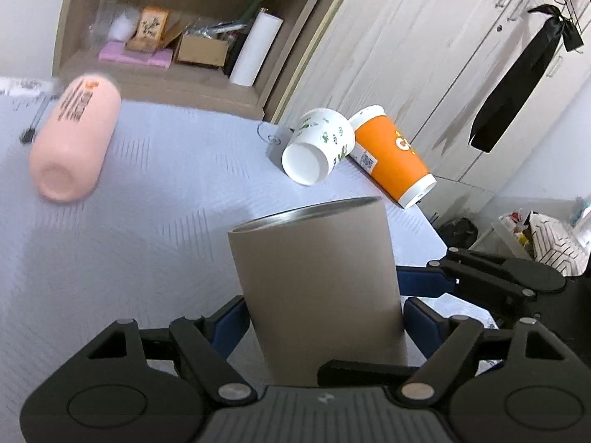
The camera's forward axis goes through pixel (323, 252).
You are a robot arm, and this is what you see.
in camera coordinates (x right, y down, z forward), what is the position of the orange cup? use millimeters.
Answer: [80, -96, 390]
